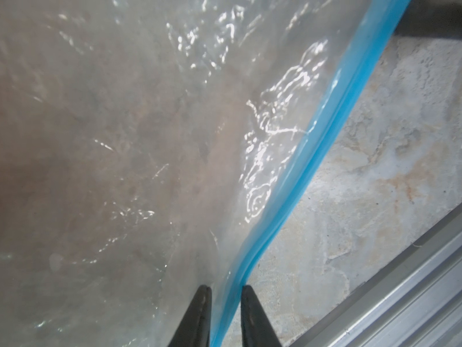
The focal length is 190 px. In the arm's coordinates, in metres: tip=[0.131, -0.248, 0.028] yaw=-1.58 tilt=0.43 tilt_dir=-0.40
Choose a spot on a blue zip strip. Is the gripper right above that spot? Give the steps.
Blue zip strip: pixel (393, 10)
Where the gripper would land: (223, 266)
Gap right in the image ≈ 0.103 m
Gap up in the image ≈ 0.141 m
Image right, in the arm's axes = (cos(yaw), sin(yaw)) = (cos(-1.58), sin(-1.58)) = (-0.009, -1.000)
Image up, in the arm's axes = (-sin(yaw), cos(yaw)) = (1.000, -0.009)
Move = gap right * image right + gap up * image up = 0.103 * (-0.009, -1.000) + 0.141 * (1.000, -0.009) = (0.140, -0.104) m
New position = tip + move = (0.131, -0.248) + (0.140, -0.104) = (0.271, -0.352) m
Distance to move = sqrt(0.140^2 + (-0.104)^2) = 0.174 m
Lined up (within 0.02 m)? 0.174 >= 0.02, so no
